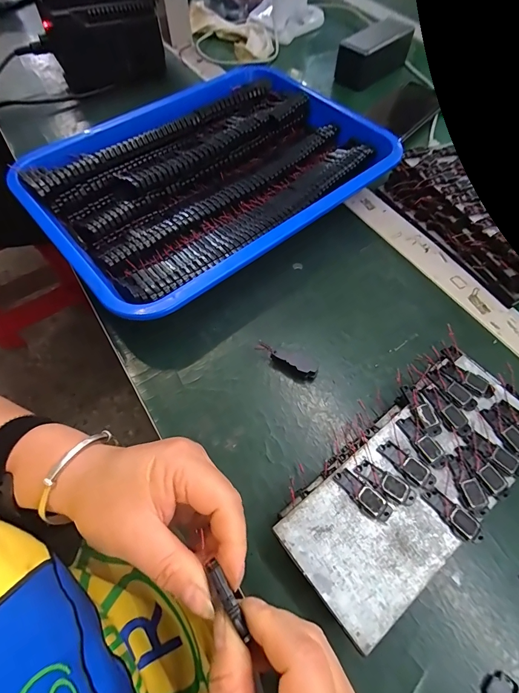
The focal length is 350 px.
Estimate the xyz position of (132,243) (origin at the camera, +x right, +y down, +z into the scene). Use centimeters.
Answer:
(-11.7, -9.5, 32.9)

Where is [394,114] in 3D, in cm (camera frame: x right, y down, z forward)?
(20.4, -35.0, 53.6)

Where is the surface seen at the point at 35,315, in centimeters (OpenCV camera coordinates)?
(-75.9, -10.6, 120.3)

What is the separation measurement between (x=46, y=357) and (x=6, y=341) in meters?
0.206

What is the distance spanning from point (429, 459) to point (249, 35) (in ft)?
2.299

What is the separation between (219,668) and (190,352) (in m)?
0.209

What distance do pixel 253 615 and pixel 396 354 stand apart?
8.91 inches

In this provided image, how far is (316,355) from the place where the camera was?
0.309 meters

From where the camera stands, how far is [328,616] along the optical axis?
22.1cm

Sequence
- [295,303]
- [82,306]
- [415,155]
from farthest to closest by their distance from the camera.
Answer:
[82,306], [415,155], [295,303]

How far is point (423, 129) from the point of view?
485 millimetres

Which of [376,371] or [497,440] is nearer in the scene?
[497,440]

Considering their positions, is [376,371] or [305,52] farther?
[305,52]

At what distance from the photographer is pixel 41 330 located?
1239 millimetres

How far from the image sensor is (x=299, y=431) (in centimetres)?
27.9

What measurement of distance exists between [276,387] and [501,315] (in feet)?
0.736

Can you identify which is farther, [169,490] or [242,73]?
[242,73]

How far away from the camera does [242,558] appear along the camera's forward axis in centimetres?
18.1

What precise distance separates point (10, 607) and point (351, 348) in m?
0.279

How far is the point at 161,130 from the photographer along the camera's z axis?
39.0 centimetres

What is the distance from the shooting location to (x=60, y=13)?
1.458 ft

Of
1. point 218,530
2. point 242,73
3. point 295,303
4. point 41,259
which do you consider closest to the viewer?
point 218,530

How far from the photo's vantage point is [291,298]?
1.125 feet
